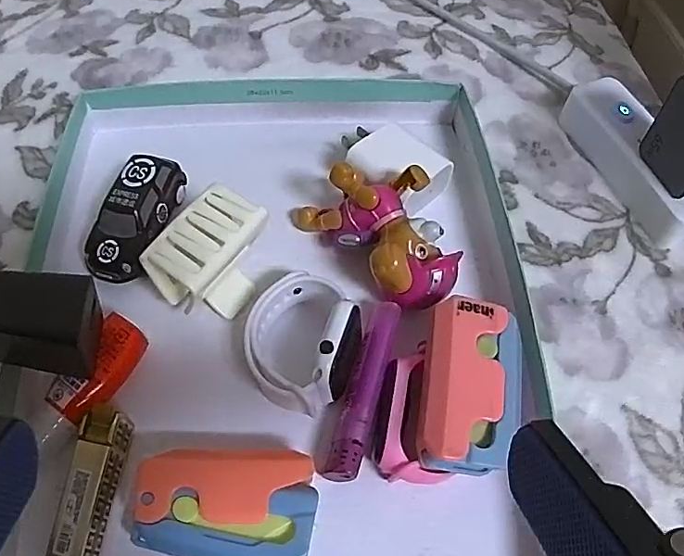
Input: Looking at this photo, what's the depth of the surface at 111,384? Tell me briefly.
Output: Somewhere near 22.7 cm.
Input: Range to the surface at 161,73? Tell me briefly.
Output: Looks like 35.4 cm.
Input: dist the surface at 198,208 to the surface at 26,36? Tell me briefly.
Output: I get 28.6 cm.
